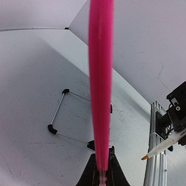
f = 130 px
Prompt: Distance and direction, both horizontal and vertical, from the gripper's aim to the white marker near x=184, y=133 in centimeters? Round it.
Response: 8 centimetres to the right, 0 centimetres up

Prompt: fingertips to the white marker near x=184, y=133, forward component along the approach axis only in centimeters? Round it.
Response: Roughly 2 centimetres

